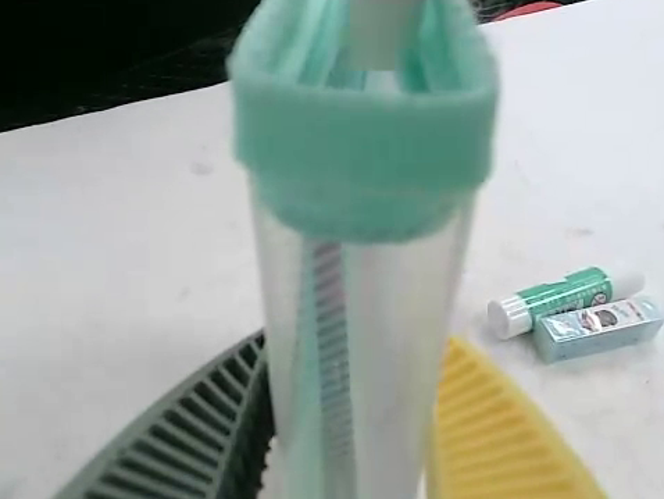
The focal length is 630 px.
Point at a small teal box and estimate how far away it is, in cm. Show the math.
Pixel: (607, 327)
Endpoints: (534, 343), (663, 314)
Apparent size = √((663 − 534)² + (343 − 314)²) = 132 px
Actual size ≈ 6.1 cm
Depth = focal length × actual size ÷ apparent size = 630 × 6.1 ÷ 132 = 29.1 cm
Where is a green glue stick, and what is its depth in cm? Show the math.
Pixel: (588, 288)
Endpoints: (490, 323), (637, 272)
Apparent size = √((637 − 490)² + (323 − 272)²) = 156 px
Actual size ≈ 8.2 cm
Depth = focal length × actual size ÷ apparent size = 630 × 8.2 ÷ 156 = 33.1 cm
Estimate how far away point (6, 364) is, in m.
0.305
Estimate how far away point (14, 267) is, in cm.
35.5
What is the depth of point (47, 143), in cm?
44.5
